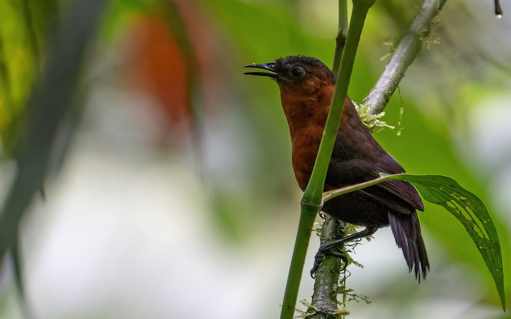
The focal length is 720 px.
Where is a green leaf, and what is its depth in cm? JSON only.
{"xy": [457, 209], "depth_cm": 45.5}
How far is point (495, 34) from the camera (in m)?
0.526
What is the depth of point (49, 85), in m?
0.304
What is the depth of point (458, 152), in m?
0.575
